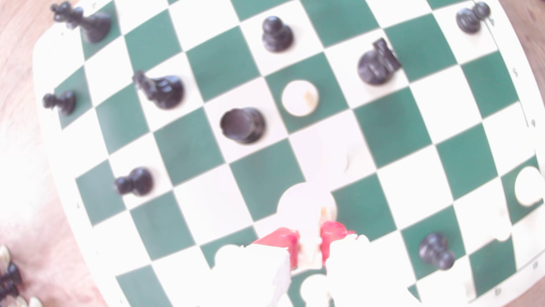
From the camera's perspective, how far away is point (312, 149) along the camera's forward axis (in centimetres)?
19.4

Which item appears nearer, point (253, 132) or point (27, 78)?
point (253, 132)

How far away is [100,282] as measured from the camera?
8.44 inches

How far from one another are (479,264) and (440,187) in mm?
62

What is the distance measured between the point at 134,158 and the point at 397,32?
177 millimetres

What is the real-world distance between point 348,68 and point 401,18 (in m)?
0.05

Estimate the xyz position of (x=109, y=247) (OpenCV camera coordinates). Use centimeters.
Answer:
(-11.3, 6.4, 21.2)

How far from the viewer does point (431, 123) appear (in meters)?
0.18

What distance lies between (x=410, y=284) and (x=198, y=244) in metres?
0.13

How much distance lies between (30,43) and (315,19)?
24.8 centimetres

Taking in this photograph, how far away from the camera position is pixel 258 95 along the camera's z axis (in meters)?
0.20

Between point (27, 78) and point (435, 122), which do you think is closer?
point (435, 122)

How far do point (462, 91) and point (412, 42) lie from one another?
0.04 metres

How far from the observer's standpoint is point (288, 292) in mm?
197

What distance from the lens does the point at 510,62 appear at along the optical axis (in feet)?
0.58

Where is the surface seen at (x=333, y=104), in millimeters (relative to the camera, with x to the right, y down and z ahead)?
(33, -27, 192)

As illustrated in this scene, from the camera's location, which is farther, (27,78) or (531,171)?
(27,78)

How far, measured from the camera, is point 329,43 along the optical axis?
0.627 feet

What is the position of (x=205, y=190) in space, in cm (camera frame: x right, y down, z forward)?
(-3.9, 2.1, 20.2)

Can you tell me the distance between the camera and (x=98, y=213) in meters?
0.21

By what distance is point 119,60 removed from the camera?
208mm
